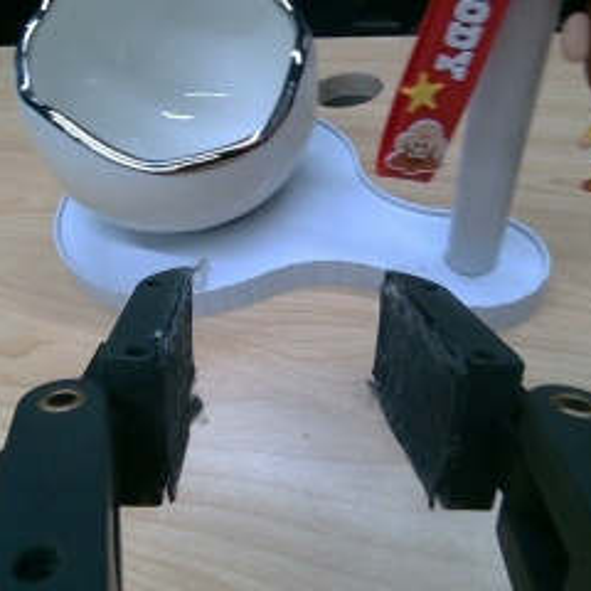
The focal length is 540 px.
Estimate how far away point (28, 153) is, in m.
0.39
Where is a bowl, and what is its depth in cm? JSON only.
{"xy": [168, 82], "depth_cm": 28.7}
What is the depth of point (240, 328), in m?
0.23
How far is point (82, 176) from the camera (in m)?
0.22
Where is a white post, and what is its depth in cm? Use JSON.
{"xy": [510, 82], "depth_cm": 15.5}
